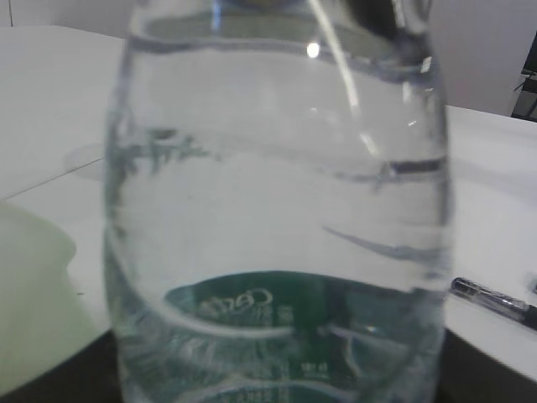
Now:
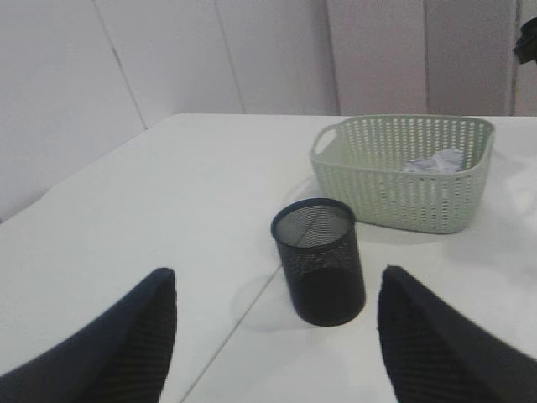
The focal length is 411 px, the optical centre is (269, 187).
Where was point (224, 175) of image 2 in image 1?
[91, 55]
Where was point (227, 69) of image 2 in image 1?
out of view
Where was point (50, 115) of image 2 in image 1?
out of view
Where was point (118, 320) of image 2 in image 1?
on the gripper
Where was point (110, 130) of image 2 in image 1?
out of view
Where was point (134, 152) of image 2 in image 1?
out of view
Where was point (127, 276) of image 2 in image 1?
out of view
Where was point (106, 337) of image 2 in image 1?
on the gripper
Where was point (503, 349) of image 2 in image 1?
on the gripper
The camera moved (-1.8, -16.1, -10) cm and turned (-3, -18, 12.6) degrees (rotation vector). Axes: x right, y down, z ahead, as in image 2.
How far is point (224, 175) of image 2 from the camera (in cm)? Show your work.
Match in image 1: (91, 55)
Lens distortion: small
Without the rotation = (91, 55) rotated by (3, 18, -12.6) degrees = (203, 69)
Disparity in y = 69 - 175 = -106 px
Pixels from centre = 69 - 187 = -118 px
Depth = (focal length * move down - pixels from centre * move ahead) / disparity = (411 * (-16.1) - (-118) * (-10)) / (-106) = (-6617.1 - 1180) / (-106) = -7797.1 / (-106) = 73.6 cm
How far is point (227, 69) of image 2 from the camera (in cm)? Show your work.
Match in image 1: out of view, so can't triangulate
Depth by eye ~ 125.2 cm
